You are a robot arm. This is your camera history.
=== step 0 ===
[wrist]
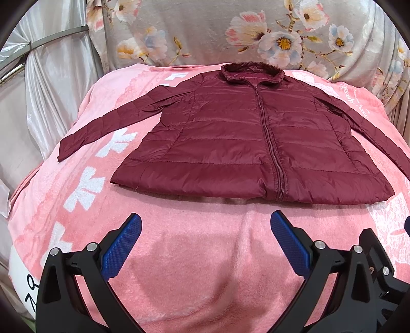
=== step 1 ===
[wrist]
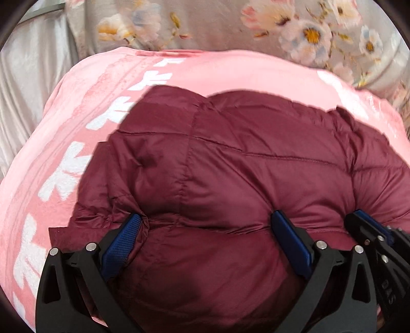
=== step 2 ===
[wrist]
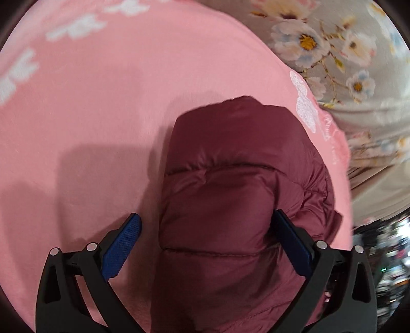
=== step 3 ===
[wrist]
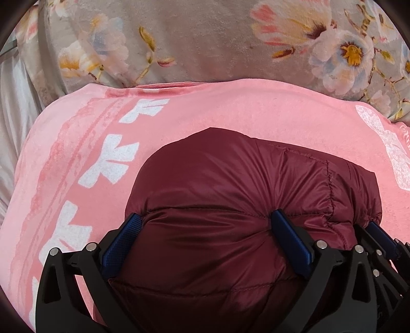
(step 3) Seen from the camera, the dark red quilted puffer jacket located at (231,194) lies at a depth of 10cm.
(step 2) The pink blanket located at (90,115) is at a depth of 11cm.
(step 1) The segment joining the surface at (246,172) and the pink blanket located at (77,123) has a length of 34cm.
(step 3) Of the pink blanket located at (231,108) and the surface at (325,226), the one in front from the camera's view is the surface at (325,226).
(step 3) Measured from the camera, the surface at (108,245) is 7cm away.
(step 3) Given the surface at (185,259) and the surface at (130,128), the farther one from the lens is the surface at (130,128).
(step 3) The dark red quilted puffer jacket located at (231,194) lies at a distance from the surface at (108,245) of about 8cm.
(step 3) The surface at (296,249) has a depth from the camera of 7cm.
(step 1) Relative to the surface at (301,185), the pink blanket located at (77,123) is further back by 14cm.
